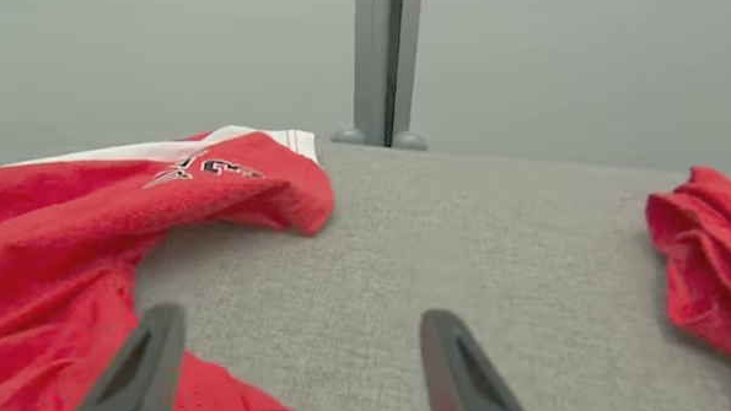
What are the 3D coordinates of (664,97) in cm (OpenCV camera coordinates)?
(29.9, -10.6, 64.9)

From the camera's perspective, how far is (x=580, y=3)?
2.033 ft

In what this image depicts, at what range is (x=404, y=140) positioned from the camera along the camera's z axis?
0.714m

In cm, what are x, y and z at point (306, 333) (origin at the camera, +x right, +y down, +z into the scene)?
(-2.3, 5.0, 23.3)

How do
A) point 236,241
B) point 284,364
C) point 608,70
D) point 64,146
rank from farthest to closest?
1. point 608,70
2. point 64,146
3. point 236,241
4. point 284,364

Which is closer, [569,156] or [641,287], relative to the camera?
[641,287]

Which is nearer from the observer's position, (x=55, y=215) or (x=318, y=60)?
(x=55, y=215)

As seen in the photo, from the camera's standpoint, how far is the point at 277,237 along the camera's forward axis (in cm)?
29.4

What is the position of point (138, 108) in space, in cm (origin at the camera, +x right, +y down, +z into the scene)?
(-28.8, -12.3, 75.7)

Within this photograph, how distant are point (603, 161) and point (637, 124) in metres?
0.049

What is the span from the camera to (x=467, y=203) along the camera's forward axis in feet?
1.112

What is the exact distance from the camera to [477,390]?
0.086 metres

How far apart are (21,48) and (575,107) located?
660 millimetres

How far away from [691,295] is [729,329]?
0.024 metres

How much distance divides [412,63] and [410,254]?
42.8cm

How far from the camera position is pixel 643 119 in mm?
662

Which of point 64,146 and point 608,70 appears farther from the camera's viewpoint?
point 608,70

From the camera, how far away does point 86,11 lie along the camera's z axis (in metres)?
0.704

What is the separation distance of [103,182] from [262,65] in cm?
43.1

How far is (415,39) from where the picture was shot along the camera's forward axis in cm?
66.3

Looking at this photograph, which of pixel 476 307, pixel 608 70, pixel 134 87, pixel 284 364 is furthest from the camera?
pixel 134 87

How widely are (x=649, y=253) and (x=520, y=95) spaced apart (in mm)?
400

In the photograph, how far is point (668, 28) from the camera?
0.618 m
